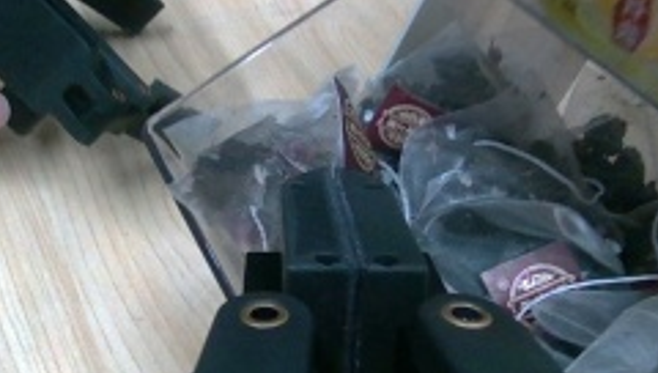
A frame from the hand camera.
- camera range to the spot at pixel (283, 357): 2.6 inches.
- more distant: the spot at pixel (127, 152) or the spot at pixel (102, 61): The spot at pixel (127, 152).
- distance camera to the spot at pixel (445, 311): 3.0 inches.
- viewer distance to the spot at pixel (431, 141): 6.0 inches.
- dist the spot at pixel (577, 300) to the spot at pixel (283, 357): 3.2 inches.
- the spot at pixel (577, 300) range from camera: 4.9 inches.
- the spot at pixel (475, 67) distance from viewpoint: 6.7 inches.
